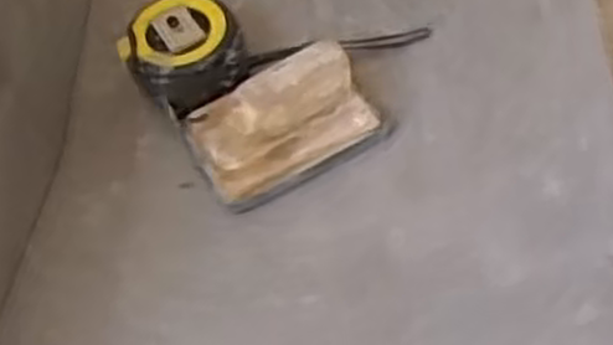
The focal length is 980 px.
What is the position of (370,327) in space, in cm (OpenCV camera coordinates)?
(3.3, 7.8, 50.0)

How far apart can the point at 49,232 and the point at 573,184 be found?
290 mm

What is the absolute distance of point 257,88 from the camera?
0.53 metres

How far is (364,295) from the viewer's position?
512 millimetres

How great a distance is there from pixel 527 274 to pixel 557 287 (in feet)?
0.05

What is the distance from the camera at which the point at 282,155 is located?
0.55m

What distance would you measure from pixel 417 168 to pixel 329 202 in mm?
54

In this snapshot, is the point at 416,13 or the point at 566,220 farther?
the point at 416,13

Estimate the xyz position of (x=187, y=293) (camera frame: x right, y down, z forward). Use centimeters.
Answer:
(-6.3, 6.4, 52.6)

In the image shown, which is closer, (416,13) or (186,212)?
(186,212)

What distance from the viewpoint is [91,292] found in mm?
529

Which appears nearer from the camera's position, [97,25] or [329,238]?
[329,238]

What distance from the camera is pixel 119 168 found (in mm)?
575

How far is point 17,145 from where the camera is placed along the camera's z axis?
1.768 ft

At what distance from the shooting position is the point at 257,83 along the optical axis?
21.06 inches

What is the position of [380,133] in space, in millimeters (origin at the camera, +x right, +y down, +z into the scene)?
(43, -23, 563)

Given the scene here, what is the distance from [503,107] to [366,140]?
0.276 feet

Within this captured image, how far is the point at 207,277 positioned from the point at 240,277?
0.02 metres

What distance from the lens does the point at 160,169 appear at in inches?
22.61

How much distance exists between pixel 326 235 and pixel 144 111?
0.474ft

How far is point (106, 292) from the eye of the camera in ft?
1.73
